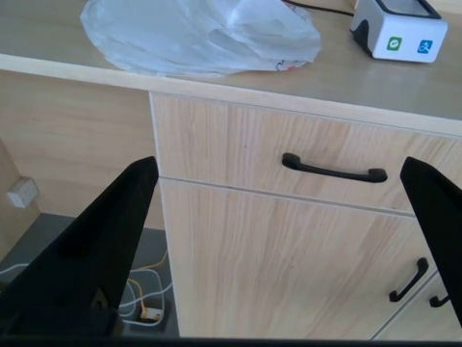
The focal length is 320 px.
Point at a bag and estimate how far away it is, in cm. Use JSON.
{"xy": [195, 38], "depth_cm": 32.6}
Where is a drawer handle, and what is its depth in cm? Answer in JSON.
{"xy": [292, 162], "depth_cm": 32.4}
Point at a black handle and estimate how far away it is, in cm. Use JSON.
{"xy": [397, 297], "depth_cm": 51.0}
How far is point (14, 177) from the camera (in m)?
1.20
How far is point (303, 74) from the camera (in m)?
0.33
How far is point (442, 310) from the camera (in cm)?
54.0
